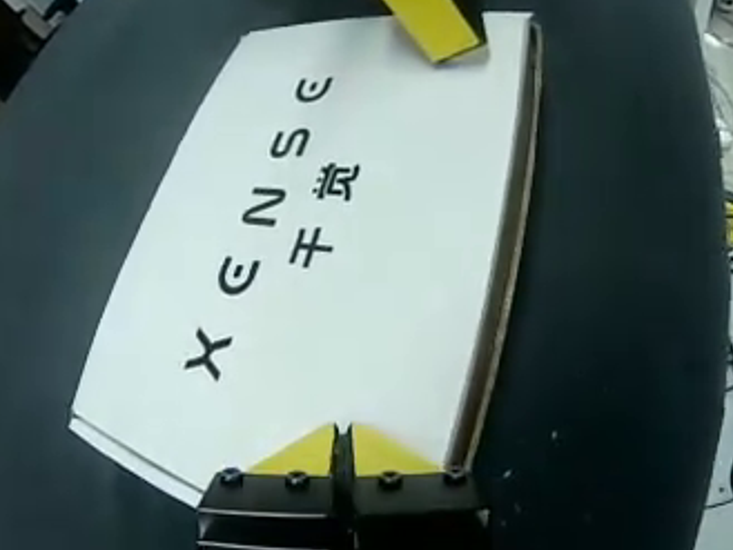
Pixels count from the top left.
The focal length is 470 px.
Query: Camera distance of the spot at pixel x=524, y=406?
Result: 14.9 centimetres
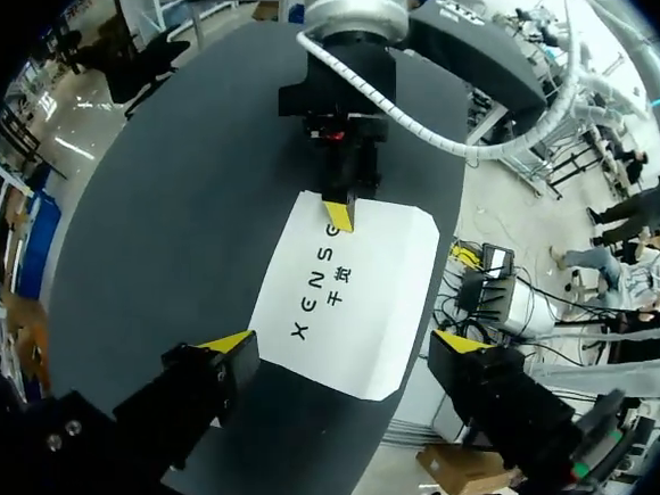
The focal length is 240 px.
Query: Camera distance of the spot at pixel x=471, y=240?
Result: 117.5 centimetres
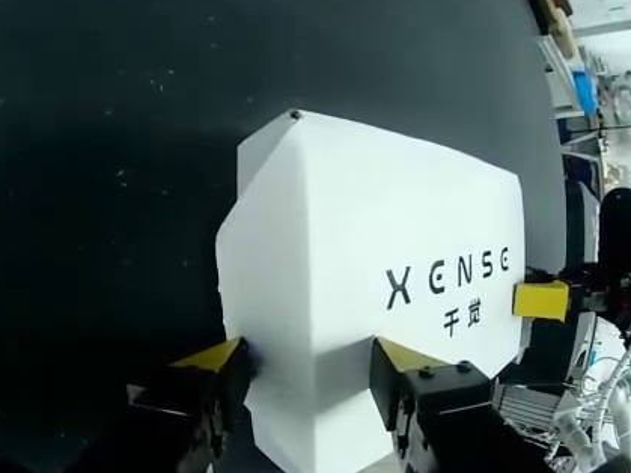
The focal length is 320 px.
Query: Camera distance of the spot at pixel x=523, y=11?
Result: 48.5 centimetres
